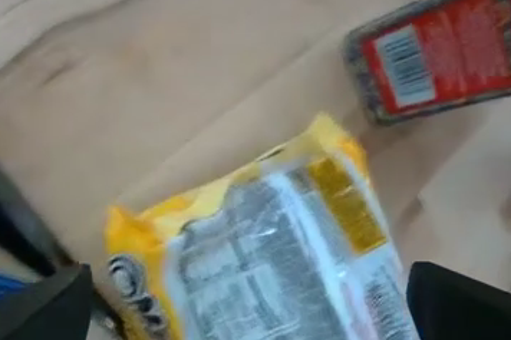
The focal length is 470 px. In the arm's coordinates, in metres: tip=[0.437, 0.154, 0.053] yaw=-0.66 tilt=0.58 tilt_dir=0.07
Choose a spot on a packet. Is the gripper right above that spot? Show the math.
Packet: at (257, 270)
Where the gripper would land: (196, 268)
Offset right in the image ≈ 0.020 m
Offset up in the image ≈ -0.002 m
Image right, in the arm's axes = (cos(yaw), sin(yaw)) = (cos(-0.66), sin(-0.66)) = (0.790, -0.613)
Image up, in the arm's axes = (-sin(yaw), cos(yaw)) = (0.613, 0.790)
Move = offset right * image right + offset up * image up = 0.020 * (0.790, -0.613) + (-0.002) * (0.613, 0.790) = (0.015, -0.014) m
New position = tip + move = (0.437, 0.154) + (0.015, -0.014) = (0.452, 0.140) m
Length of the move = sqrt(0.015^2 + (-0.014)^2) = 0.021 m
Lined up (within 0.02 m)? 0.021 >= 0.02, so no
